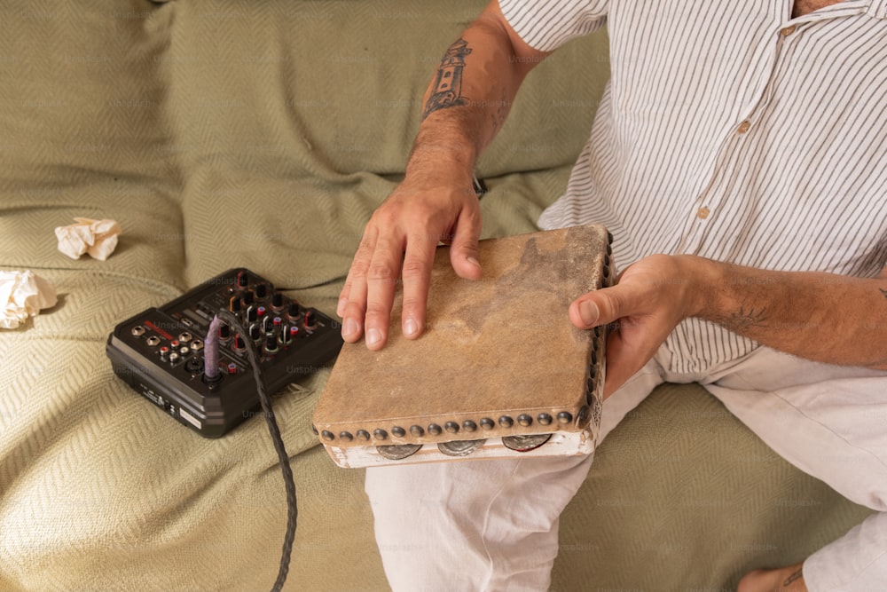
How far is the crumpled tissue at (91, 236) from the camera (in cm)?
135.3
